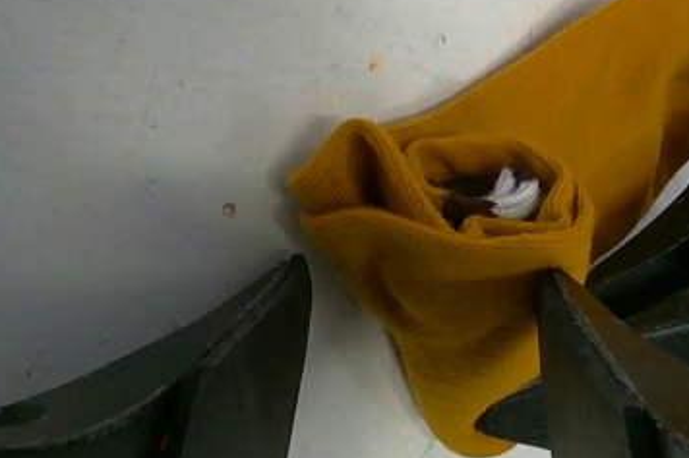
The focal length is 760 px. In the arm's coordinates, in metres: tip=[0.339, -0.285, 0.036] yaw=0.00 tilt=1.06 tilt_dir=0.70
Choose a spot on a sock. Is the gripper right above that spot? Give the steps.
Sock: pixel (599, 114)
Where the gripper would land: (421, 282)
Gap right in the picture: about 0.089 m
Gap up in the picture: about 0.020 m
Picture right, in the arm's axes = (cos(yaw), sin(yaw)) = (cos(0.00), sin(0.00)) = (1.000, 0.000)
Picture up, in the arm's axes = (-sin(yaw), cos(yaw)) = (0.000, 1.000)
Move = gap right * picture right + gap up * picture up = 0.089 * (1.000, 0.000) + 0.020 * (0.000, 1.000) = (0.089, 0.020) m
New position = tip + move = (0.339, -0.285) + (0.089, 0.020) = (0.428, -0.265) m
Length of the move = sqrt(0.089^2 + 0.020^2) = 0.091 m
Lined up (within 0.02 m)? 0.091 >= 0.02, so no
